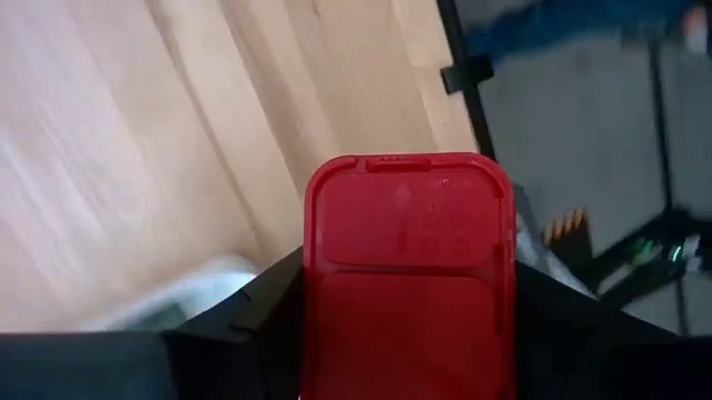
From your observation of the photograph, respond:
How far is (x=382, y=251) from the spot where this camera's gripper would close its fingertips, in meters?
0.03

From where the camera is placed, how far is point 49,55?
0.23 meters

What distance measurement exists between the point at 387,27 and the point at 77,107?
246mm

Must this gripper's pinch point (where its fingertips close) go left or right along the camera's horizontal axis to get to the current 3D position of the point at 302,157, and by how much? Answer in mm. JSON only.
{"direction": "left", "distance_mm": 58}

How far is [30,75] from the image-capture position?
0.23 metres

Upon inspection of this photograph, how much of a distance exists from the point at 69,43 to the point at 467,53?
0.32 metres

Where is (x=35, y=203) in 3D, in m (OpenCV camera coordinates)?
(-0.219, 0.000, 0.241)

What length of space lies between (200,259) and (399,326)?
245 mm

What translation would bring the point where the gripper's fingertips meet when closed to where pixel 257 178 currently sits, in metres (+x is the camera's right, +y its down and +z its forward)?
(-0.092, -0.039, 0.182)

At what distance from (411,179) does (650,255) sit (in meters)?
0.53

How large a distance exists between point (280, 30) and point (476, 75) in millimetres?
187

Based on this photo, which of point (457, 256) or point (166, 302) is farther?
point (166, 302)

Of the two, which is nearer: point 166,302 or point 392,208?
point 392,208

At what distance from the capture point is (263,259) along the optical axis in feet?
0.99

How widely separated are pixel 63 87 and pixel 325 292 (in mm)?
265

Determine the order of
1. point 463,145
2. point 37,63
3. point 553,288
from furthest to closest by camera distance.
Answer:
1. point 463,145
2. point 37,63
3. point 553,288

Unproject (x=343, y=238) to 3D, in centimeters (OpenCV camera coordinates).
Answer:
(-0.4, 0.8, 8.3)

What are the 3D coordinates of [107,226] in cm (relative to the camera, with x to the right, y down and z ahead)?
(-18.2, 1.6, 25.8)

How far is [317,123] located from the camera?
0.997ft

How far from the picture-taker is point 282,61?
287 mm

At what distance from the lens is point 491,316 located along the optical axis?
3.05 inches

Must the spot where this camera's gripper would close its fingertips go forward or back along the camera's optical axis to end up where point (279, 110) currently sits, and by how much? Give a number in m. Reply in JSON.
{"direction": "forward", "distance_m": 0.181}

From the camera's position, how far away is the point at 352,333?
0.263 feet

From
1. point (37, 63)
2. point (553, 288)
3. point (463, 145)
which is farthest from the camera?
point (463, 145)

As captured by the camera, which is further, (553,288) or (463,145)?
(463,145)

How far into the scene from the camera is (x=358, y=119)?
0.32m

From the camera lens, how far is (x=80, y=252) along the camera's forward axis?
254 mm
